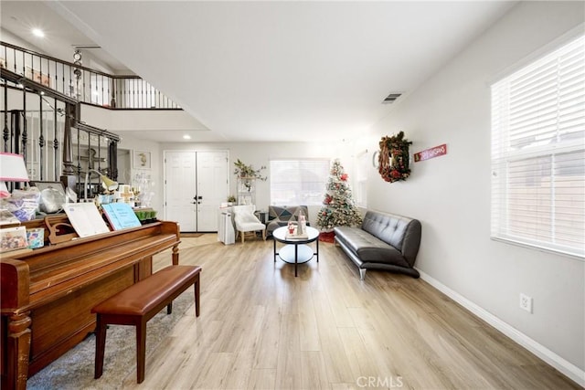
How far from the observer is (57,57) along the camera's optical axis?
5242 mm

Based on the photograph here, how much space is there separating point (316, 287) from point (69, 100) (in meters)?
3.12

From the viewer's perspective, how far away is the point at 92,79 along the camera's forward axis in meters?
5.64

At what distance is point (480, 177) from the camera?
6.42 feet

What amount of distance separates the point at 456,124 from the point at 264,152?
4535 millimetres

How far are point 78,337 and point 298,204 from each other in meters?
4.82

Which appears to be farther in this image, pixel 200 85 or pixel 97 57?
pixel 97 57

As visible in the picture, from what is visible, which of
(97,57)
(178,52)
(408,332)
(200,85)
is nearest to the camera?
(408,332)

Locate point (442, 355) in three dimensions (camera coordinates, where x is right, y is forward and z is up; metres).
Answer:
(1.07, 1.52, -1.14)

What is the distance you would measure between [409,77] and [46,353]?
13.5 feet

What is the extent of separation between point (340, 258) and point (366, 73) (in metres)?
2.80

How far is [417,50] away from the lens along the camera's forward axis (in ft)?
6.88

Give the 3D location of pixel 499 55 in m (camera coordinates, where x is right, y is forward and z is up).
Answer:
(1.72, 1.77, 1.16)

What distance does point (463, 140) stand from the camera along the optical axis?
2.13 m

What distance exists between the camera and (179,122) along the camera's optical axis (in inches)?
184

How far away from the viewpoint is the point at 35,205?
1.40 m

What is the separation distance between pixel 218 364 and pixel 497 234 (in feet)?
7.98

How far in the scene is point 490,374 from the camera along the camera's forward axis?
137 cm

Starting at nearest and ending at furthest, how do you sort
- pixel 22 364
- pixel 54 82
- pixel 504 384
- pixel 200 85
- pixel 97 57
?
pixel 22 364 < pixel 504 384 < pixel 200 85 < pixel 54 82 < pixel 97 57

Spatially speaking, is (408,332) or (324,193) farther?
(324,193)

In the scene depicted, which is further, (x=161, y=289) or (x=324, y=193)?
(x=324, y=193)

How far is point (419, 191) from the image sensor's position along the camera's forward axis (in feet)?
9.46

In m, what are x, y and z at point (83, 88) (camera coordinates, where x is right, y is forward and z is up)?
(-4.69, 4.79, 2.40)
